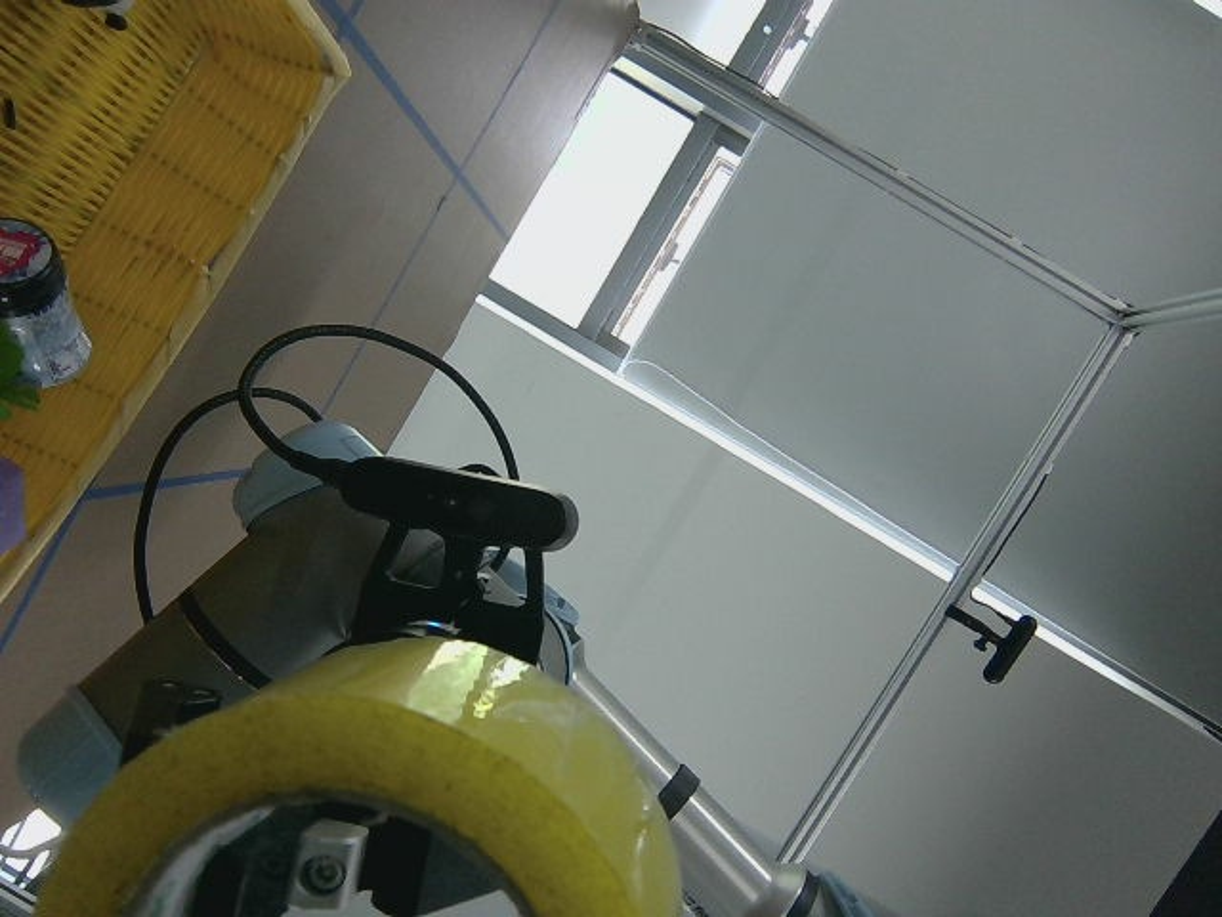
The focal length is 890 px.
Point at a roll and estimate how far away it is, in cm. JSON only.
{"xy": [443, 734], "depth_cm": 18.8}
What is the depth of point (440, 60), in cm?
81.1
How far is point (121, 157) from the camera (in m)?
0.516
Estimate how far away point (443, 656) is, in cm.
22.4
